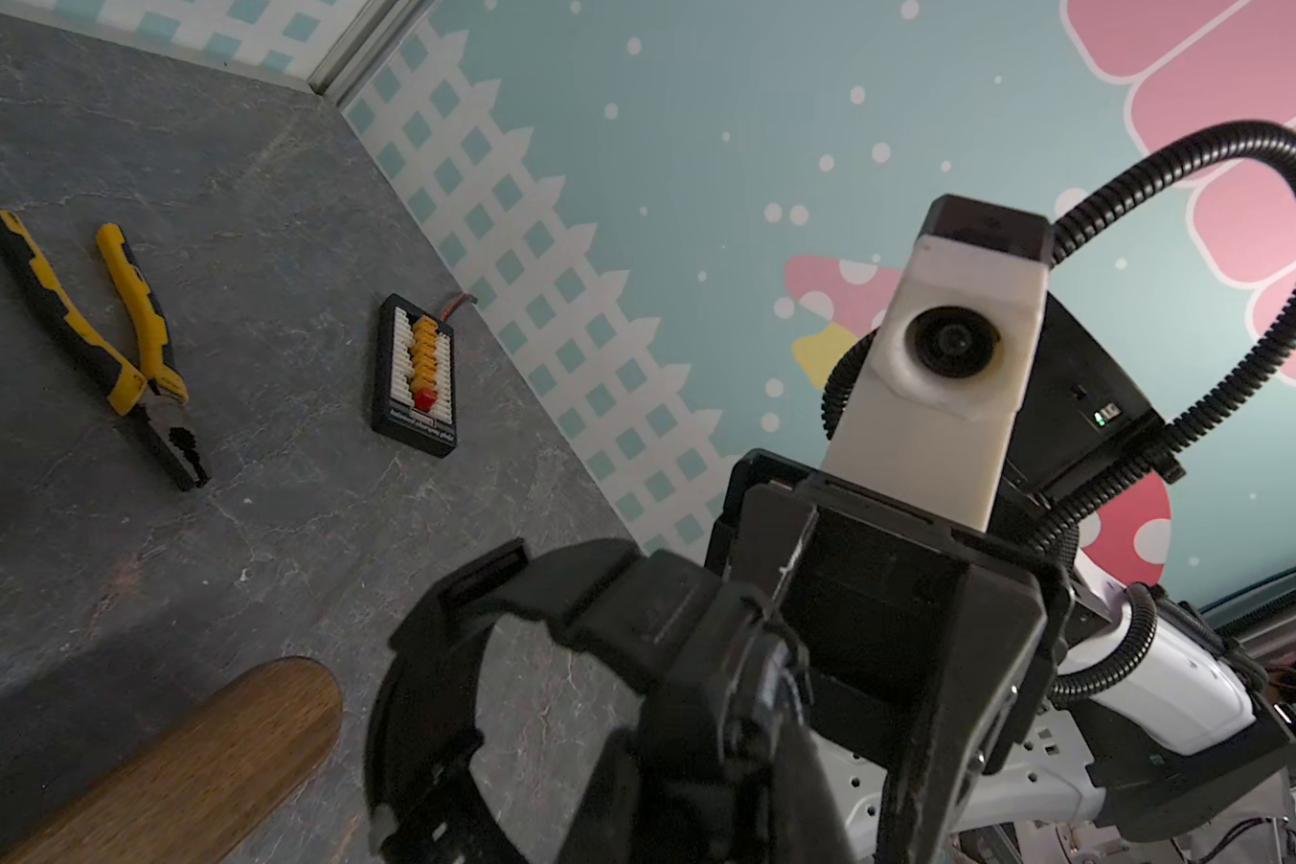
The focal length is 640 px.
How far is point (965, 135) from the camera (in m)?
0.619
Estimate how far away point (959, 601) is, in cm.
15.0
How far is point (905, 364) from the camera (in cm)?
16.6
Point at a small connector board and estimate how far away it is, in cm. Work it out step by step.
Pixel: (420, 374)
Edge pixels: (375, 375), (453, 375)
Size in the image = 453 − 375 = 78 px
Physical size ≈ 6.7 cm
Depth = focal length × physical size / size in the image = 640 × 6.7 / 78 = 55.0 cm
